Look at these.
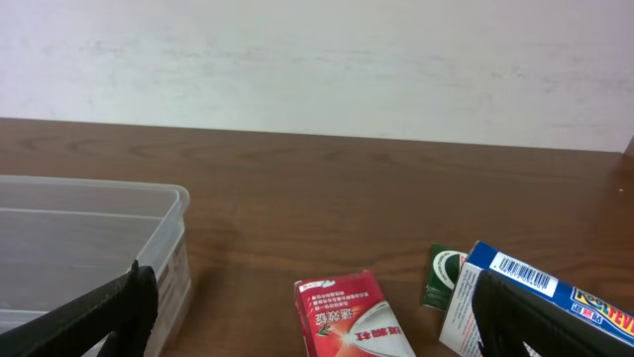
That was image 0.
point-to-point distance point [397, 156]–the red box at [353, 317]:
35.5 centimetres
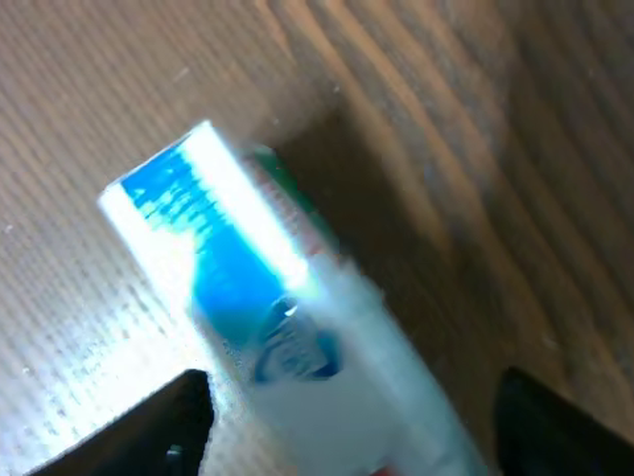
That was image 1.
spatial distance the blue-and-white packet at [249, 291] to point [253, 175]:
2.0 centimetres
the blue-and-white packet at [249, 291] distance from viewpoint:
7.5 centimetres
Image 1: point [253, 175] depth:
7.5 centimetres
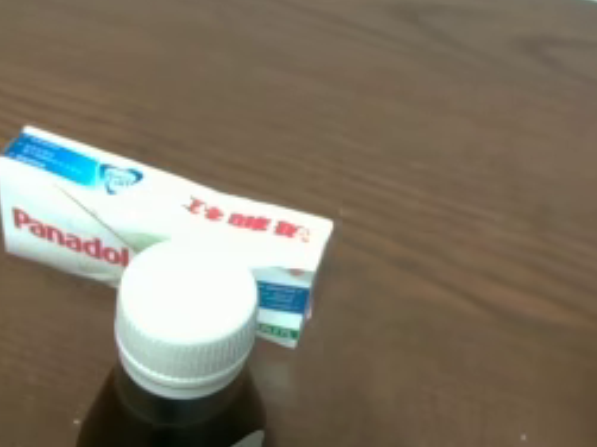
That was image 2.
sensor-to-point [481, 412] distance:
29.3 centimetres
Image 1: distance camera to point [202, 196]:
7.4 centimetres
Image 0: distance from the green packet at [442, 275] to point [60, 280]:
35.4 centimetres
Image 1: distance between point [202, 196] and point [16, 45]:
10.3 centimetres
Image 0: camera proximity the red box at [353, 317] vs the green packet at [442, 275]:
the red box
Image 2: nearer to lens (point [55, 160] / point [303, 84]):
point [55, 160]
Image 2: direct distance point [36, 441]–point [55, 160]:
9.7 centimetres
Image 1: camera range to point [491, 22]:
12.1 centimetres
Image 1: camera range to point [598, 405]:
12.4 centimetres
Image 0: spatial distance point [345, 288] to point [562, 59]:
54.3 centimetres
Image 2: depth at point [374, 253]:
34.6 centimetres
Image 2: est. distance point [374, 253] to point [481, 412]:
8.6 centimetres
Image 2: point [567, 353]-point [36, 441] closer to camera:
point [36, 441]
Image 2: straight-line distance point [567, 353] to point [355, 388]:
9.4 centimetres
